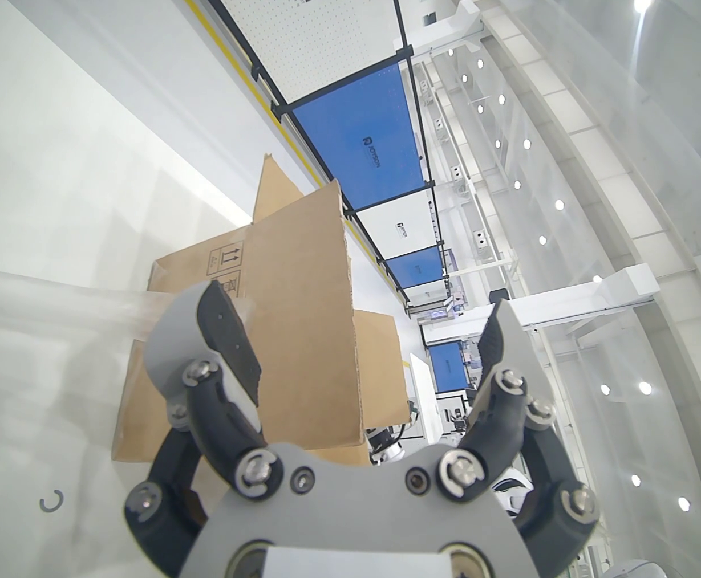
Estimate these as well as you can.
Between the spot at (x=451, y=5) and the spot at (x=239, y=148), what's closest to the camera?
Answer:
the spot at (x=239, y=148)
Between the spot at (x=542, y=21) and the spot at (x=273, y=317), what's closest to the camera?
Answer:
the spot at (x=273, y=317)
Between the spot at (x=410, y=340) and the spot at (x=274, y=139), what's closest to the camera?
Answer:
the spot at (x=274, y=139)
